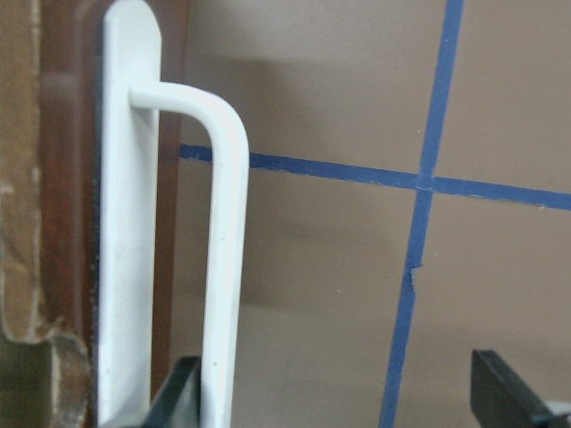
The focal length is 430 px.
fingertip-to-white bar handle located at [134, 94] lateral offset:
63 millimeters to the left
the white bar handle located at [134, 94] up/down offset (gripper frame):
94 millimeters up
